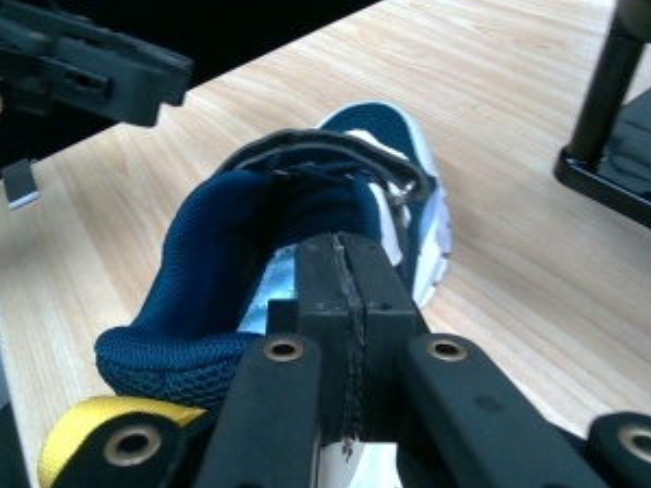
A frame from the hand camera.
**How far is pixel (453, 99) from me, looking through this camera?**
31.9 cm.

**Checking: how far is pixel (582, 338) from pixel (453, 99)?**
Estimated: 18.3 cm.

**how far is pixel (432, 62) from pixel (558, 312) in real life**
About 22.3 cm, straight-line.

